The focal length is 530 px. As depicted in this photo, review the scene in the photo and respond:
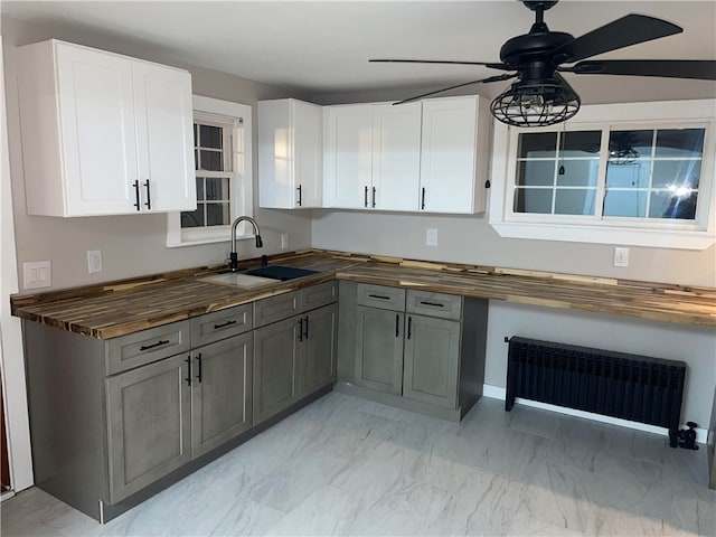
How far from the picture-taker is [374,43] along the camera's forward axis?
2.63m

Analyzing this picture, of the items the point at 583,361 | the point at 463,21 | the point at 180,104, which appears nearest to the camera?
the point at 463,21

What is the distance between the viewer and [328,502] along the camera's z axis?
2.56m

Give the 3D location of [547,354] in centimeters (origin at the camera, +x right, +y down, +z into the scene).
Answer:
(125, 56, 348)

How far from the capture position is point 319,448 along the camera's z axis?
3076 mm

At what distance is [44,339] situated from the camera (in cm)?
243

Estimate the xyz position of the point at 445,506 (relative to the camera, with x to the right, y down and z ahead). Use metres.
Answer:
(0.43, 1.15, 2.56)

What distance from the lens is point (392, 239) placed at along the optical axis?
13.5 ft

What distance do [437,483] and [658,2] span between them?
2.37 meters

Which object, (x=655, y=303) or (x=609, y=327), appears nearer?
(x=655, y=303)

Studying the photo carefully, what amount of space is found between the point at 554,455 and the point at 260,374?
1.77 m

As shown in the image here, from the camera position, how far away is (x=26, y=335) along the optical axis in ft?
8.20

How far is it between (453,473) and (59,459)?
77.5 inches

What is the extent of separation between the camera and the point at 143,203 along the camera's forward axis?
105 inches

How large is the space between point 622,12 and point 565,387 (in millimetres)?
2264

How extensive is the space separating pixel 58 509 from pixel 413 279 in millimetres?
2294

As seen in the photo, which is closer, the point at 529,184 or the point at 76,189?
the point at 76,189

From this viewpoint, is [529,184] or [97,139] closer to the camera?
[97,139]

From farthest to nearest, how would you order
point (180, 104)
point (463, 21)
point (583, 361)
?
point (583, 361) > point (180, 104) > point (463, 21)

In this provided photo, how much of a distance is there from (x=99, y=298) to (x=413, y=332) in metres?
1.88

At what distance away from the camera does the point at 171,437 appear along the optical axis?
2.56 metres

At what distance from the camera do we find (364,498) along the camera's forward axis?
8.57ft

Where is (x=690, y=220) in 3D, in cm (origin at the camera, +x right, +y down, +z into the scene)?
(199, -28, 317)
